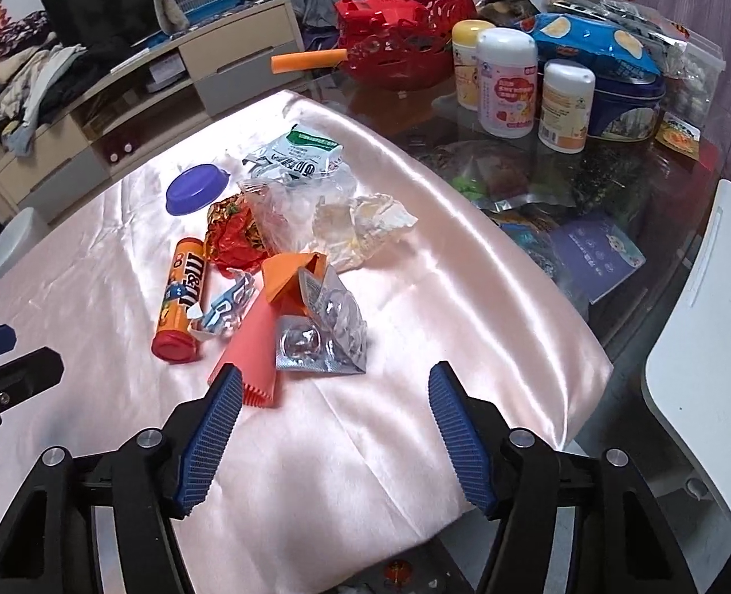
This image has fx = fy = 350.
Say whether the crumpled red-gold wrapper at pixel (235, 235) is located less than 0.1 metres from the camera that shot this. No.
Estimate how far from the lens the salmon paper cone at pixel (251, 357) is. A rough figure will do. 18 centimetres.
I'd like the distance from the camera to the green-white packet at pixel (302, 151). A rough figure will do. 31 centimetres.
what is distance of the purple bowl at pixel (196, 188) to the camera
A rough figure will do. 31 centimetres.
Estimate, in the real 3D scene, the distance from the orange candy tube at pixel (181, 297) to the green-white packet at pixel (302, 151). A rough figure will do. 18 centimetres.
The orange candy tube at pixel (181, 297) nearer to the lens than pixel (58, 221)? Yes.
